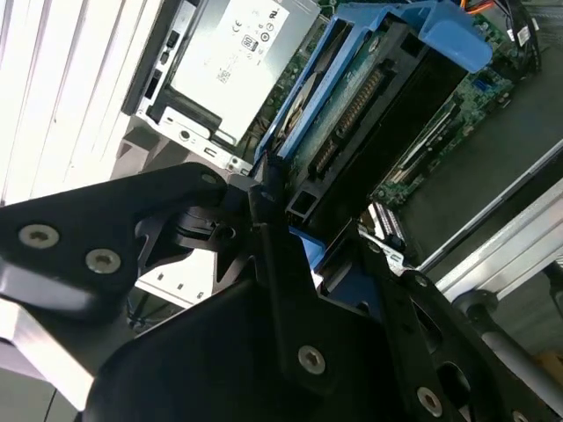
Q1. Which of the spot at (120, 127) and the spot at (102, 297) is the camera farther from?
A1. spot at (120, 127)

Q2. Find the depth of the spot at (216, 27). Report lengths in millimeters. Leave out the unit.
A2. 273

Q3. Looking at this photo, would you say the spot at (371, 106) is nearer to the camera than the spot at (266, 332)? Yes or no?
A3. no

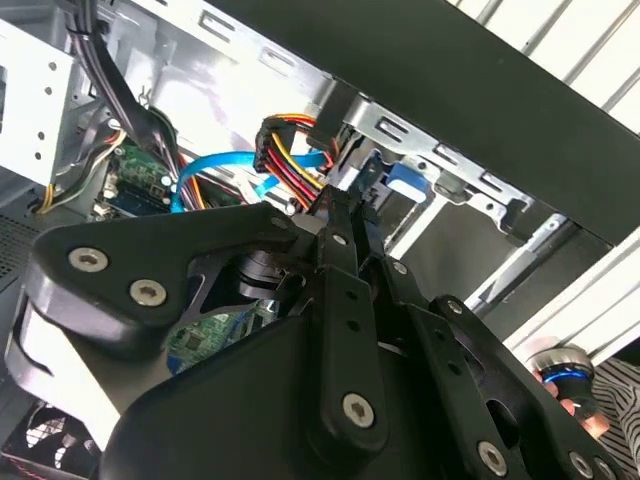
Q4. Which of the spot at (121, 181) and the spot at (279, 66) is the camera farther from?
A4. spot at (121, 181)

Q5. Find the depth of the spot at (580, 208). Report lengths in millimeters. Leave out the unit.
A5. 151

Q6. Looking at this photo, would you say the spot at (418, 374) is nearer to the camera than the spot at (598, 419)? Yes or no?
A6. yes

